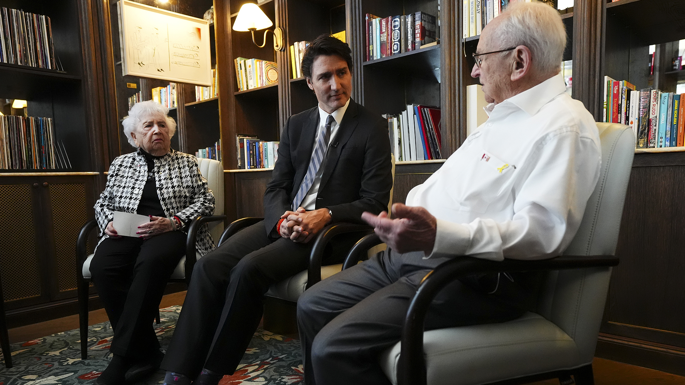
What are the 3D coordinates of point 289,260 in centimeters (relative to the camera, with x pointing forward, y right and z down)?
(160, -19, 24)

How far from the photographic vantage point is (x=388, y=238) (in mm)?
868

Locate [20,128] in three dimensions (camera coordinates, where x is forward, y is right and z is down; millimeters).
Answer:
(2857, -2058, -407)

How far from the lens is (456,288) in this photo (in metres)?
0.98

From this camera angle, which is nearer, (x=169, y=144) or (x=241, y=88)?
(x=169, y=144)

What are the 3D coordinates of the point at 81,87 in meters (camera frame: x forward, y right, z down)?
(3.03, -1.77, -0.71)

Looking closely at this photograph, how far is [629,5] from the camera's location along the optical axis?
1.74 m

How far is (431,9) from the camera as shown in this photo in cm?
266

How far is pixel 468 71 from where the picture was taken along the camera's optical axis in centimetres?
225

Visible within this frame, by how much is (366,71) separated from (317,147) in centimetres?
94

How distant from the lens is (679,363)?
171 cm

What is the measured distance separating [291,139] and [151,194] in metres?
0.82

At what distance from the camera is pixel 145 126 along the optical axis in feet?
7.57

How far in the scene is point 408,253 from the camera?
1.17 m

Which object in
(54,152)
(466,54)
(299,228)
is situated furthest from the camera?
(54,152)

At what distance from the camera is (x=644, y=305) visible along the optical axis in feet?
5.88

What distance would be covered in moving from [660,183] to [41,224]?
3.25m

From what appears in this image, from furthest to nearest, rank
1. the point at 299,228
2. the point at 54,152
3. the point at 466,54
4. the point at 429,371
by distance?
1. the point at 54,152
2. the point at 466,54
3. the point at 299,228
4. the point at 429,371

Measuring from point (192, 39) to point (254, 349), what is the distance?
225 centimetres

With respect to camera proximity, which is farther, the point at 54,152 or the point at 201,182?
the point at 54,152

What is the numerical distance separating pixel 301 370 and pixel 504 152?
1.30 metres

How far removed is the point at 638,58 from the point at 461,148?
4.03ft

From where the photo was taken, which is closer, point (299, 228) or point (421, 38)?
point (299, 228)
